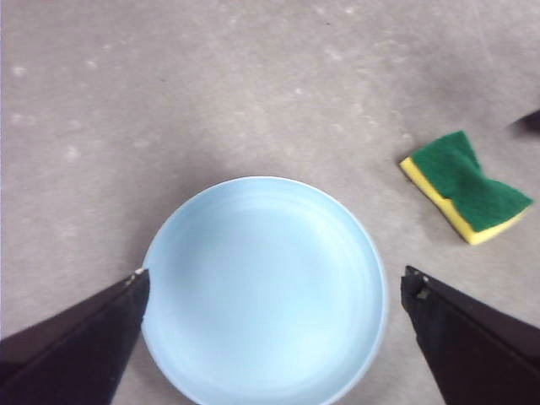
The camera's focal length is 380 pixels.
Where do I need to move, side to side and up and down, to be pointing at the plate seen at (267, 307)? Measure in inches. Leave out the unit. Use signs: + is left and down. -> +0.3, +5.1
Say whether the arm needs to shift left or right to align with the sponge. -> right
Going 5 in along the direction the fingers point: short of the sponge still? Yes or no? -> yes
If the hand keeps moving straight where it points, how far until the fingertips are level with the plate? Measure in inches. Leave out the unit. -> 6.4
